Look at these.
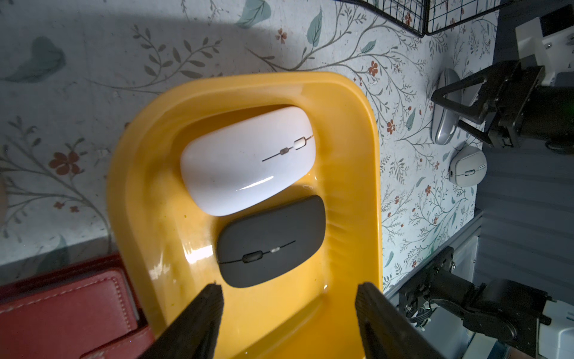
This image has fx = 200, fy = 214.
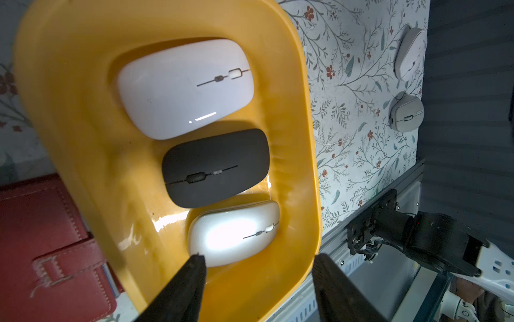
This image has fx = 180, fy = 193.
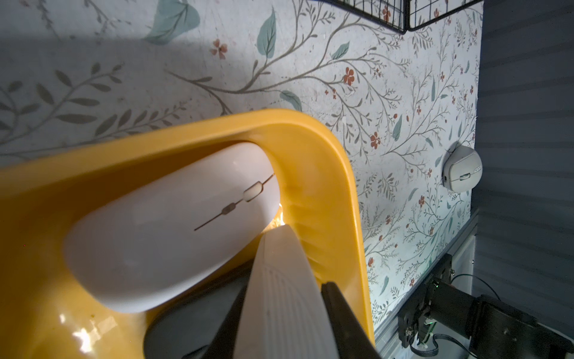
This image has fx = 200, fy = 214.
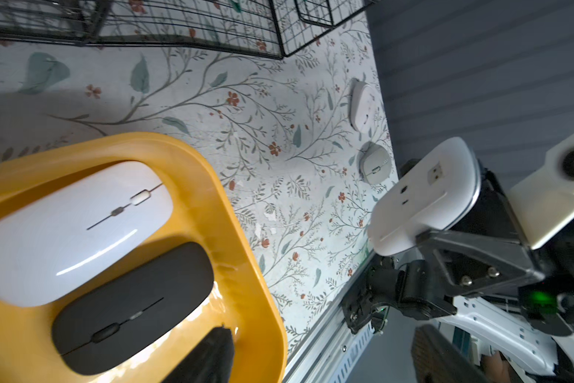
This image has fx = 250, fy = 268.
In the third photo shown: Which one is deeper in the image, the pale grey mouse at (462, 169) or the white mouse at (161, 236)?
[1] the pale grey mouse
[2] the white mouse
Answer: [1]
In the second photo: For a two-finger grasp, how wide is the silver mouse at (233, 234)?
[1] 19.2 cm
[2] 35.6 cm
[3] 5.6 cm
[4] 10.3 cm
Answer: [3]
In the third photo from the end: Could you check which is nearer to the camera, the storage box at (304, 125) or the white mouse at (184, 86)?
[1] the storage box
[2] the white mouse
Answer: [2]
